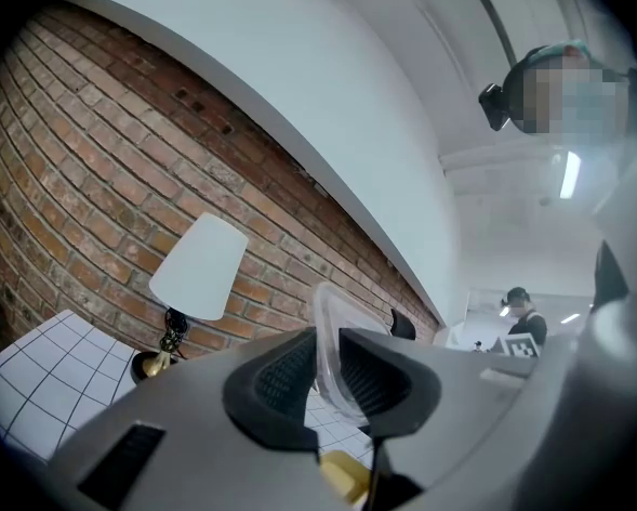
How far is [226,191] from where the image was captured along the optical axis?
39.6 cm

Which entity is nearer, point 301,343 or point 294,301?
point 301,343

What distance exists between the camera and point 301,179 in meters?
0.53

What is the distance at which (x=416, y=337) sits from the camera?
141.2cm

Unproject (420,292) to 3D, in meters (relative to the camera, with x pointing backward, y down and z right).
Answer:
(-1.098, 0.287, 0.762)

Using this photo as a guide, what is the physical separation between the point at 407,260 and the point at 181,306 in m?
0.88

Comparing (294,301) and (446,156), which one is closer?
(294,301)

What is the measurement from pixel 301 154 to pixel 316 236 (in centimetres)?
28.2

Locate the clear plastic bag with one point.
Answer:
(331,317)

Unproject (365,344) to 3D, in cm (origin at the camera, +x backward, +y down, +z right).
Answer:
(-8.4, 5.1, 2.6)

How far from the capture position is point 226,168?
38.8 cm

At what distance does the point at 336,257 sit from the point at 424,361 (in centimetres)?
60.0

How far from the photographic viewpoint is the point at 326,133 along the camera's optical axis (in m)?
0.41

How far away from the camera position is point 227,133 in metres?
0.37

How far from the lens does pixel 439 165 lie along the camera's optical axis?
129.8 centimetres

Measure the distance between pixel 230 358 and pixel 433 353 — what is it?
0.10 m

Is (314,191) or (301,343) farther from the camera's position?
(314,191)

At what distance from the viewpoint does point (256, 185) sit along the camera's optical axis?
44.6cm
